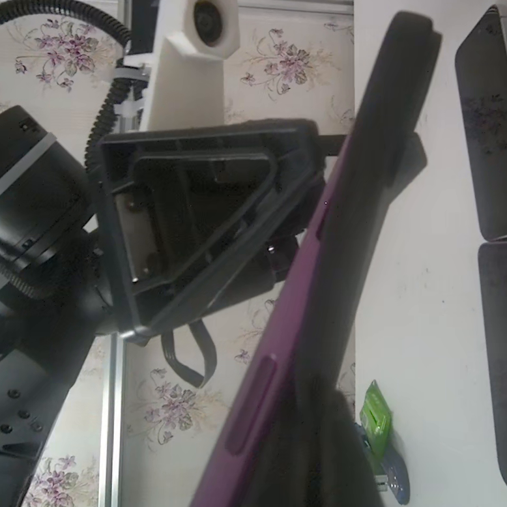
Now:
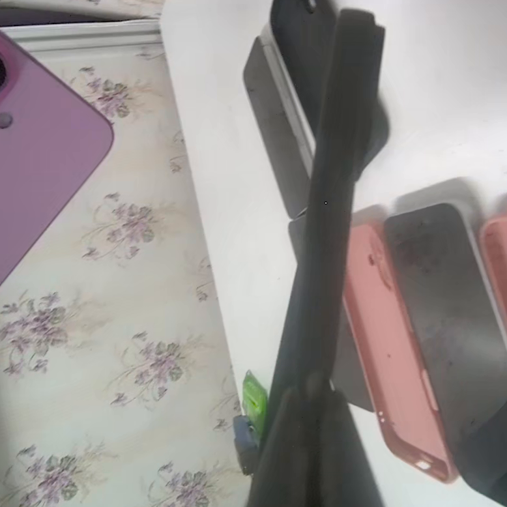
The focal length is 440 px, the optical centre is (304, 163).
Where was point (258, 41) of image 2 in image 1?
[491, 12]
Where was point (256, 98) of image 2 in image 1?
[469, 82]
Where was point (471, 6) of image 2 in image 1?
out of view
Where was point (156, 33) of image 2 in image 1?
[349, 4]
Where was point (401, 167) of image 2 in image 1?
out of view
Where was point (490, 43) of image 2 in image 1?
out of view
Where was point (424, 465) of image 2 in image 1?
out of view
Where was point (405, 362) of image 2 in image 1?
out of view
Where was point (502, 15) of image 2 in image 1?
out of view
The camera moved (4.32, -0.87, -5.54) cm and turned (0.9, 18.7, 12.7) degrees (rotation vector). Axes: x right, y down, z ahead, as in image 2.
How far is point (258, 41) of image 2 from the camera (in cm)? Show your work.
Same point in image 1: (491, 12)
Lens distortion: small, but non-square pixels can throw off triangulation
Estimated depth ~ 39.4 cm
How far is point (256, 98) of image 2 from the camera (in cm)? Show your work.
Same point in image 1: (469, 82)
Lens distortion: small, but non-square pixels can throw off triangulation
Estimated depth ~ 42.0 cm
